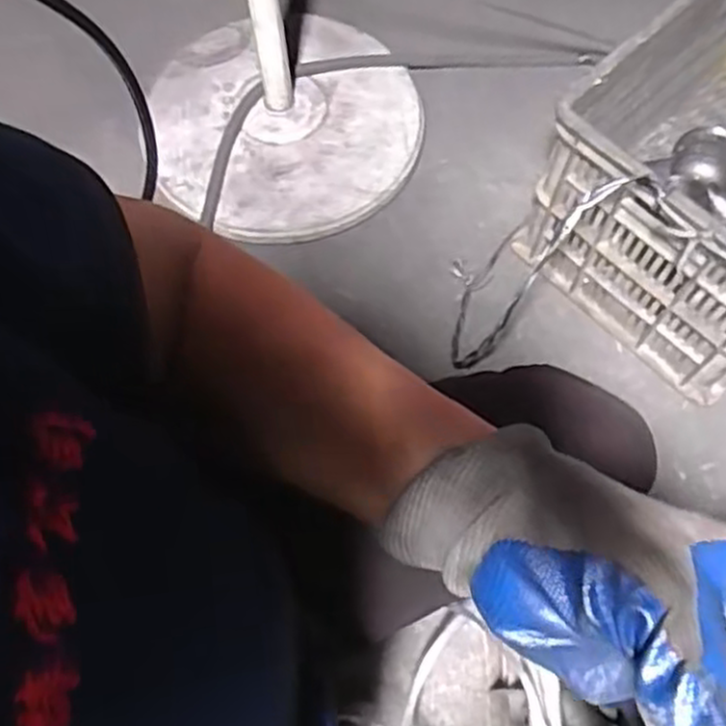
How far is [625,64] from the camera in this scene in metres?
0.78

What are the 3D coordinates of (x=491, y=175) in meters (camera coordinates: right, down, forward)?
(0.172, -0.254, 1.023)

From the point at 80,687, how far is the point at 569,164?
28.64 inches

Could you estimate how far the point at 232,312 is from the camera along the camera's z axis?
30.8 cm

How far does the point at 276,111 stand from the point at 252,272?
2.378ft

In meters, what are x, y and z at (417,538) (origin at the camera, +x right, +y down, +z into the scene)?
(0.020, 0.064, 0.283)

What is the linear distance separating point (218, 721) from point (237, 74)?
0.97 meters

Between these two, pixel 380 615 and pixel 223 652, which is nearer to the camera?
pixel 223 652

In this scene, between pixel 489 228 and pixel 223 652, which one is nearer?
pixel 223 652

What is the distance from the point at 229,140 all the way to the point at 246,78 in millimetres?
108

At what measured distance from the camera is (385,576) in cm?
50.2

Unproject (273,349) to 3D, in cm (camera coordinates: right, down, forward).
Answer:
(-3.5, -0.6, 29.9)

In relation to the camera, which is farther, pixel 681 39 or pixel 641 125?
pixel 641 125

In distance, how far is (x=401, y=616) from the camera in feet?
1.70

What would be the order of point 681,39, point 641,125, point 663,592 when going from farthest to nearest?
point 641,125
point 681,39
point 663,592

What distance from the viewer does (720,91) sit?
1.05 m

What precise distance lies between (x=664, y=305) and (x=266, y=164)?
0.52 meters

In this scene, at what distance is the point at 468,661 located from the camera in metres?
0.80

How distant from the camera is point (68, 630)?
0.560 ft

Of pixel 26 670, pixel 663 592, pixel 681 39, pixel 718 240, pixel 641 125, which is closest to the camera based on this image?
pixel 26 670

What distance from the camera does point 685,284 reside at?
77.6 cm

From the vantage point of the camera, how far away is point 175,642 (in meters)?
0.21

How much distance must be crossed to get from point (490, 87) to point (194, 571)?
3.271ft
